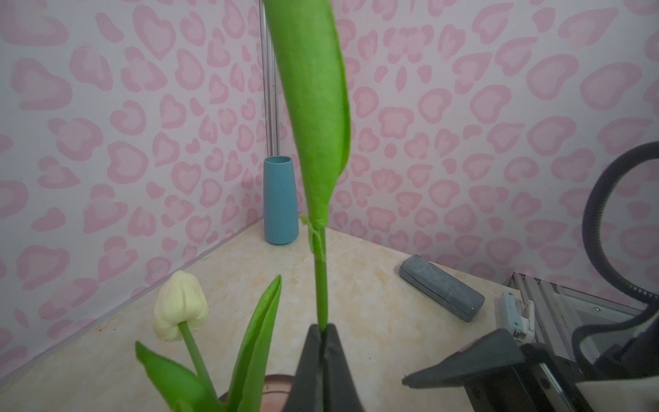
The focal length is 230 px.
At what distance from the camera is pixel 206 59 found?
52.9 centimetres

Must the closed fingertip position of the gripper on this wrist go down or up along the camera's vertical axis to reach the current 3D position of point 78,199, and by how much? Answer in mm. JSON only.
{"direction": "up", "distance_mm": 60}

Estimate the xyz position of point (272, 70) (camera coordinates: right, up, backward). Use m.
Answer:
(-0.141, 0.370, -0.675)

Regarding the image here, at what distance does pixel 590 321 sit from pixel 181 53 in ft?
3.192

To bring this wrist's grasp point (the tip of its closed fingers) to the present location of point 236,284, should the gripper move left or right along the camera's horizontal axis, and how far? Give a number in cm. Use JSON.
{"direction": "left", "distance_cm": 18.5}

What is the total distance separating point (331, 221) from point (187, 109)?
0.507 m

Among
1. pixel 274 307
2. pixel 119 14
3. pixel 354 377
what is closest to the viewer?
pixel 274 307

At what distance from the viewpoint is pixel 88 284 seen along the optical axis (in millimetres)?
418

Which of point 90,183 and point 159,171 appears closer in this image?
point 90,183

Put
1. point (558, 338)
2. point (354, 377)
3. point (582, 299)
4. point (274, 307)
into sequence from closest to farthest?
point (274, 307), point (354, 377), point (558, 338), point (582, 299)

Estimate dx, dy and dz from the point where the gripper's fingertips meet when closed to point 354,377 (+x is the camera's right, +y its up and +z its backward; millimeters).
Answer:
(53, -196, -259)

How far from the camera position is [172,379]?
115 millimetres

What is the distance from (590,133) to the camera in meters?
0.443

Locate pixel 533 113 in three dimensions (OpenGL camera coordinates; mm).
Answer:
(437, 177, -471)

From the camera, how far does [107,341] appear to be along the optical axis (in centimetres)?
38.8

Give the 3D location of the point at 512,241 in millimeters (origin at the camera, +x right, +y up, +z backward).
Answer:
(474, -83, -567)

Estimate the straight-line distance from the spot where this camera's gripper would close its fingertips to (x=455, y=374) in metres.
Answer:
0.119

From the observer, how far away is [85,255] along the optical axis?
40.6 centimetres

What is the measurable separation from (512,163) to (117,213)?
2.711 feet

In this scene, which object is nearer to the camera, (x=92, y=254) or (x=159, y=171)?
(x=92, y=254)

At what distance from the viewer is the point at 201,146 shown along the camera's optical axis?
562mm

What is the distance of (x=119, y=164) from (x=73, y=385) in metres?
0.327

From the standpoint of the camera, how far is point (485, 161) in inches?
21.15

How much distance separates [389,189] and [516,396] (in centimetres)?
53.1

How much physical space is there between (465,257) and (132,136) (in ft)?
2.687

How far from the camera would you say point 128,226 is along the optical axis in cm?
45.8
